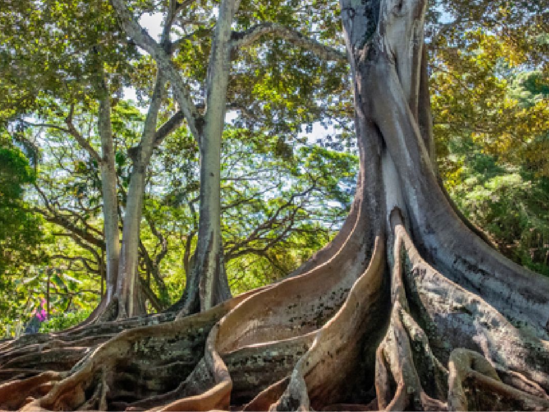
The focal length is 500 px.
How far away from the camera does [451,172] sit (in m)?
10.9

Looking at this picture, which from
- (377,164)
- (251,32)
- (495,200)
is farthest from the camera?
(495,200)

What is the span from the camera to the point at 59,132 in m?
13.2

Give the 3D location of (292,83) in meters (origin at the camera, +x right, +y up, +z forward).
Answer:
(0.34, 2.33, 9.45)

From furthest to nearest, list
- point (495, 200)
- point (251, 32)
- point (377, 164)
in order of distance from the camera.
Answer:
point (495, 200) → point (251, 32) → point (377, 164)

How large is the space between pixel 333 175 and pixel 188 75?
14.4ft

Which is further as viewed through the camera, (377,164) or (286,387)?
(377,164)

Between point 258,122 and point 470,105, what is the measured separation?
423 centimetres

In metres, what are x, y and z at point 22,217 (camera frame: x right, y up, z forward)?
(-5.20, -0.25, 10.26)

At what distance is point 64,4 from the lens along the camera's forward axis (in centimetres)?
867

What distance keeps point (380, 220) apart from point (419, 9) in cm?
206

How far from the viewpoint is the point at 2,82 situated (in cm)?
790

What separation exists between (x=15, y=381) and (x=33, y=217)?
8216 mm

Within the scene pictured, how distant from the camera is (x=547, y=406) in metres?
2.31

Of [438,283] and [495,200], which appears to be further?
[495,200]

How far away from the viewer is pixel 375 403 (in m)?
3.15

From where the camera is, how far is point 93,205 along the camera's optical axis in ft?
42.5

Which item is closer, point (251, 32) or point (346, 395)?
point (346, 395)

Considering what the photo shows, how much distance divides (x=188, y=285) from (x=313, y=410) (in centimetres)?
323

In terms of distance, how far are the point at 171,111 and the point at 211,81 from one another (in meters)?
6.21

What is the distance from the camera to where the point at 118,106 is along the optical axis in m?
13.8

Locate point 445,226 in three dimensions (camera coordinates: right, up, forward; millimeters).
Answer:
(1349, -163, 3923)

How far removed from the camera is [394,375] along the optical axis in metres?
2.86
